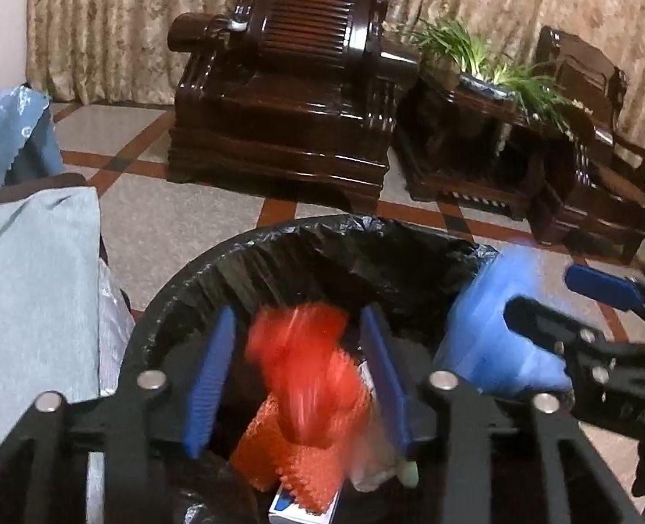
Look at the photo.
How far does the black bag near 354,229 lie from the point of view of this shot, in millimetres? About 348 mm from the camera.
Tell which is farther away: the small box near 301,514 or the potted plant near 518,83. I think the potted plant.
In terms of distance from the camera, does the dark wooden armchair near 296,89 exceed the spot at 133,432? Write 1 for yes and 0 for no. 1
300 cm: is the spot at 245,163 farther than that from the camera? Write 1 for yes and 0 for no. 0
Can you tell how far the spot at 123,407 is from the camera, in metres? The depth is 0.066 m.
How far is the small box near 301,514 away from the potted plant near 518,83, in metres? It's about 1.626 m.
